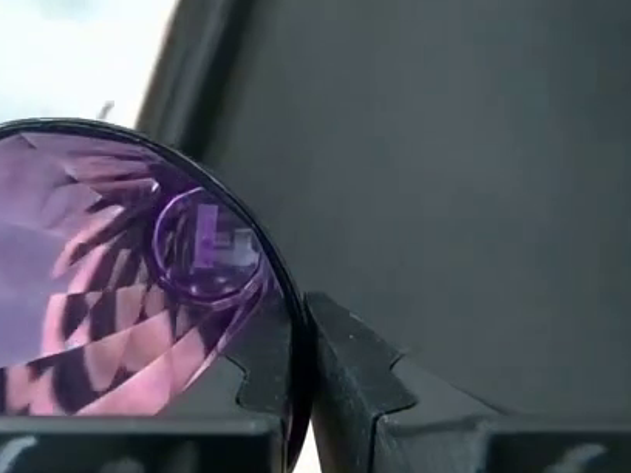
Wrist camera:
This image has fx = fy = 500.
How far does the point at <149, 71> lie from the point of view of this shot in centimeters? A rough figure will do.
30

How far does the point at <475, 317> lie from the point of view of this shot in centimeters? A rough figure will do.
30

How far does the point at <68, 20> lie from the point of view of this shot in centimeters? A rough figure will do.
119

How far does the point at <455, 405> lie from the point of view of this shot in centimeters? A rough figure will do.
6

